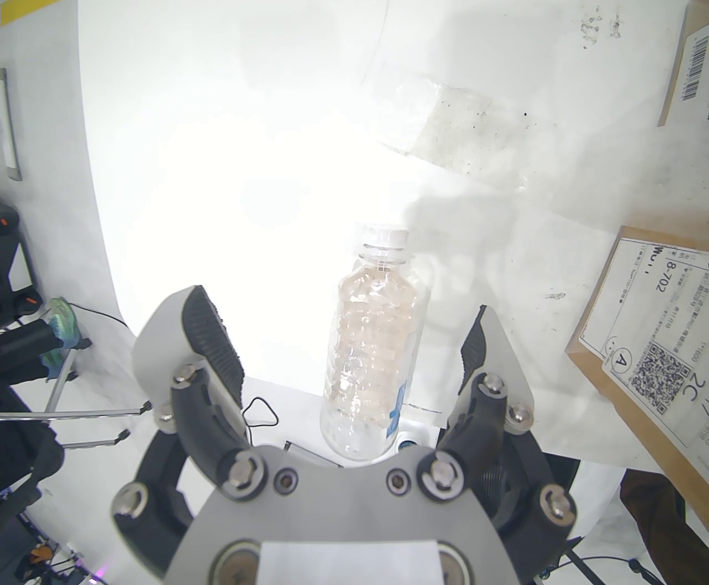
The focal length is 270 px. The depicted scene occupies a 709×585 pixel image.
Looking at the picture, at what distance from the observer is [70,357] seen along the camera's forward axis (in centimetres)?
125.5

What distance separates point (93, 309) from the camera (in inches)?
48.71

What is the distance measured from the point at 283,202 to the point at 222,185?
0.06 m

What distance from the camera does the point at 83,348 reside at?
1.31 meters

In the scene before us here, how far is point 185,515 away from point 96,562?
3931 mm

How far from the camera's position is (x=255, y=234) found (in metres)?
0.23

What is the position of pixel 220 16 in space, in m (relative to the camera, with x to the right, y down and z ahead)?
(-0.091, -0.202, 0.175)

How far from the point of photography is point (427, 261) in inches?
7.97

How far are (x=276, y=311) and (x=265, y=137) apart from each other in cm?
14.7

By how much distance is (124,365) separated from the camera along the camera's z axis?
1.31 metres

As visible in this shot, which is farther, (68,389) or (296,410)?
(68,389)

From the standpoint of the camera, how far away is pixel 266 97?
0.619 ft

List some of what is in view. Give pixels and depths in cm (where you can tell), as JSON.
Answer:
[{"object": "white tabletop", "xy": [221, 138], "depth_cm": 20.7}, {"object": "desk", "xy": [221, 165], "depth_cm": 21.5}, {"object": "clear plastic bottle", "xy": [370, 355]}, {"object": "white label", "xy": [660, 343]}, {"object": "cardboard box", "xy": [610, 311], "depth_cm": 16.0}]

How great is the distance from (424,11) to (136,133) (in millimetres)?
248

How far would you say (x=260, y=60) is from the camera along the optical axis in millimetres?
180

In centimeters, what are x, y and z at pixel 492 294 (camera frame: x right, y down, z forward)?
(11.1, 0.0, 20.0)

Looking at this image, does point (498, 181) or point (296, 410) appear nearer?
point (498, 181)

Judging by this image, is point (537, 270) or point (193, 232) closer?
point (537, 270)
